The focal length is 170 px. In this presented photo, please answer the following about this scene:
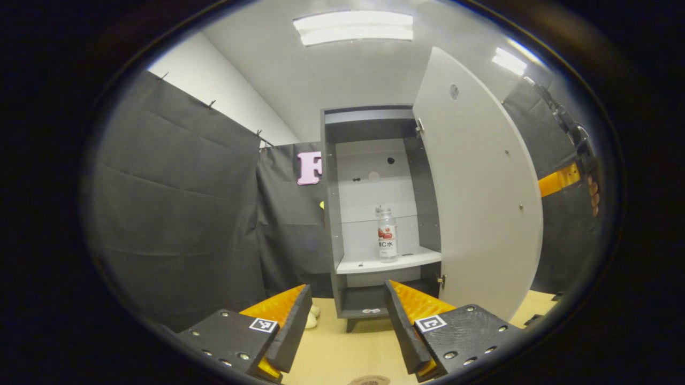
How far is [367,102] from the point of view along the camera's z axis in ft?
7.743

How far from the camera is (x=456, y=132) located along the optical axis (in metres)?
0.328

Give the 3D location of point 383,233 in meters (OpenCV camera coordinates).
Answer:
(0.135, 0.139, 0.529)

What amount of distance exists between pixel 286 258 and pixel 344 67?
243.3 centimetres

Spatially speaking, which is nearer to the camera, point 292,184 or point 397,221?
point 397,221

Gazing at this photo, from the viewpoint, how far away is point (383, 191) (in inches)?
31.51

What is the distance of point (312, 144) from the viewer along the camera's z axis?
1.489m

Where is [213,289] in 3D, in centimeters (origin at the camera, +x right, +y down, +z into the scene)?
(-73.3, 60.7, 62.7)

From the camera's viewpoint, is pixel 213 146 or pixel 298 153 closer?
pixel 213 146

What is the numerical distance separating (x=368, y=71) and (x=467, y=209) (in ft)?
7.561

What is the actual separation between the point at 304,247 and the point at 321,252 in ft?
0.430

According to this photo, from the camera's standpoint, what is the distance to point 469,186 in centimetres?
32.0

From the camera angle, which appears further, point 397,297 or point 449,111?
point 449,111

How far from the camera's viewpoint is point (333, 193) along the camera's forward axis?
0.624 m

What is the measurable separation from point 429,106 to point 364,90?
7.180 ft

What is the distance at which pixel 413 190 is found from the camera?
782mm

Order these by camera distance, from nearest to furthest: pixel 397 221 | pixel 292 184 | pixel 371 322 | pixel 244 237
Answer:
1. pixel 371 322
2. pixel 397 221
3. pixel 244 237
4. pixel 292 184

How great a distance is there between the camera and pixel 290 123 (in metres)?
2.889

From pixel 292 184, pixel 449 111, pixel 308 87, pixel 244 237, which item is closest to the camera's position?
pixel 449 111

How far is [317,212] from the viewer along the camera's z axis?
4.184 feet

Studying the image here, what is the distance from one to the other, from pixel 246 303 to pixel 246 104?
234.9 cm

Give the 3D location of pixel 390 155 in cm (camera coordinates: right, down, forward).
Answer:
(24.6, -23.3, 82.8)

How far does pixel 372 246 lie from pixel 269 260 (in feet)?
2.669
